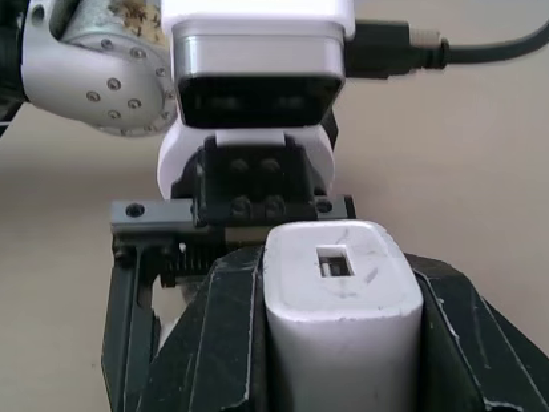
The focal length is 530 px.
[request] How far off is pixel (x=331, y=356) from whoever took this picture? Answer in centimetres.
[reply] Looks like 6.8 cm.
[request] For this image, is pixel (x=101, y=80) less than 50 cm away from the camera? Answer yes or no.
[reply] Yes
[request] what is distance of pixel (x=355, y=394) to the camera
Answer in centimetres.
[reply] Close to 7.0 cm.
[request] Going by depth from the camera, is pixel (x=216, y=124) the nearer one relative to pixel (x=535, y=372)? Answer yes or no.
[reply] No
